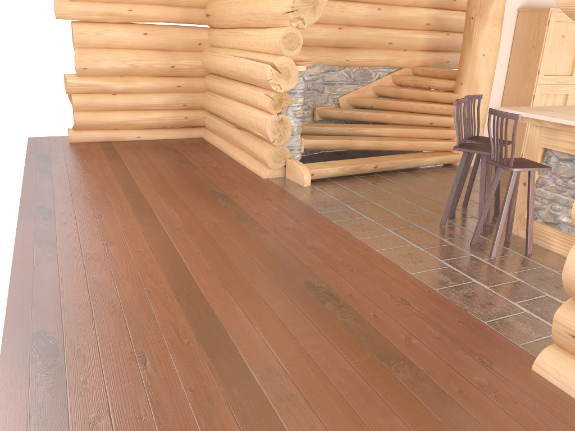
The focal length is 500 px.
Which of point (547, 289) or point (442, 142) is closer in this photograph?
point (547, 289)

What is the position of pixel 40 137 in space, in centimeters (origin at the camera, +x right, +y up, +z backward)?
(-440, 138, -886)

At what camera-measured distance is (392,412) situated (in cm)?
264

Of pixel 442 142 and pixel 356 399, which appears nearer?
pixel 356 399

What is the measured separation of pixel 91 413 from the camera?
2542mm

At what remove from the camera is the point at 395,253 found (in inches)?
181

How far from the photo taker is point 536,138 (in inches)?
191

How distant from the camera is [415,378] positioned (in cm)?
291

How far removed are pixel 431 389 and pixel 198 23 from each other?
25.7ft

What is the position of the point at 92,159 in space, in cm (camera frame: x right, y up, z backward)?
(-295, 86, -755)

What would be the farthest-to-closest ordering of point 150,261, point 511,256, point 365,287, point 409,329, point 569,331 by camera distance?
1. point 511,256
2. point 150,261
3. point 365,287
4. point 409,329
5. point 569,331

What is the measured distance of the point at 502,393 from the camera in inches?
111

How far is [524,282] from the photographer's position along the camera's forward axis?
4.17 m

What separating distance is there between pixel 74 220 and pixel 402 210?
359 cm

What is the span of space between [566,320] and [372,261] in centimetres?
178

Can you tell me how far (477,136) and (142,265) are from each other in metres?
3.98

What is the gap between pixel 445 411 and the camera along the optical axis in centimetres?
266

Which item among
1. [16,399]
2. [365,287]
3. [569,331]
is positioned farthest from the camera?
[365,287]

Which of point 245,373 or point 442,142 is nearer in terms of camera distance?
point 245,373

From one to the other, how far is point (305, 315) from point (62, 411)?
164 cm

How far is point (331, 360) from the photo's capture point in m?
3.05

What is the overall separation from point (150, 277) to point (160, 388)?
138 centimetres

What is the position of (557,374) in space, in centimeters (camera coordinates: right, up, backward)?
(158, -93, -291)
